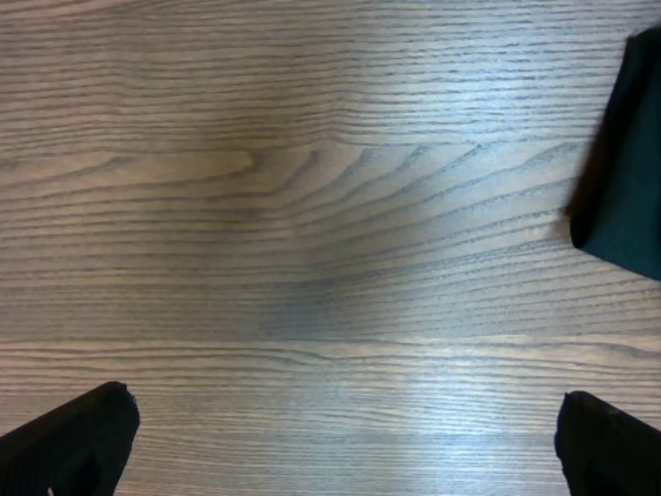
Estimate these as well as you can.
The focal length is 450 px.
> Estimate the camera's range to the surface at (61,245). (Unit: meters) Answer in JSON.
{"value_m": 0.293}
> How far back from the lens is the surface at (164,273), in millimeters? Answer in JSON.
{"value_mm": 291}
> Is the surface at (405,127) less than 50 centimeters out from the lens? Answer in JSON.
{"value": true}
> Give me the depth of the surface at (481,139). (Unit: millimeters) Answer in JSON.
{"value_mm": 252}
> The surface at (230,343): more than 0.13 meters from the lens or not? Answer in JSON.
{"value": true}
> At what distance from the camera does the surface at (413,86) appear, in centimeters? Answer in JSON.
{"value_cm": 24.8}
